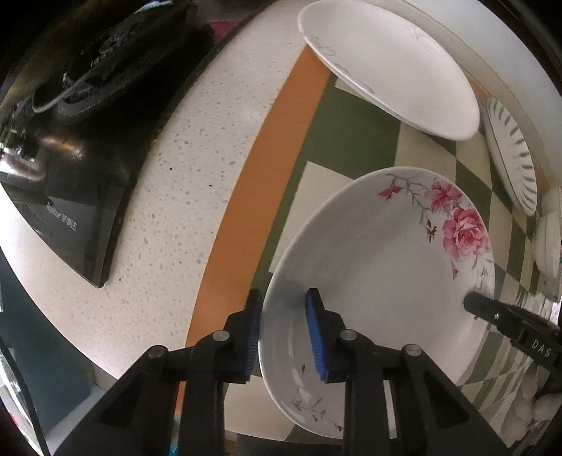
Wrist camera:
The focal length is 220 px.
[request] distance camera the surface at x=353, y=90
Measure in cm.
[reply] The surface at x=353, y=90 sits about 17.5 centimeters away.
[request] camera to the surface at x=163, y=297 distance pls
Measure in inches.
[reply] The depth is 6.4 inches.
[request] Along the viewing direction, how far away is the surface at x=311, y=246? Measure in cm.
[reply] Roughly 12.0 centimeters from the viewpoint.
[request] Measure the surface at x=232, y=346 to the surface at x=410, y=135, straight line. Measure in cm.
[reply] ~23.2 centimeters
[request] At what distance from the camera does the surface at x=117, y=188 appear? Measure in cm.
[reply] 15.4 centimeters.
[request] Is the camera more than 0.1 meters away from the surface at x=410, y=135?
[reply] Yes.
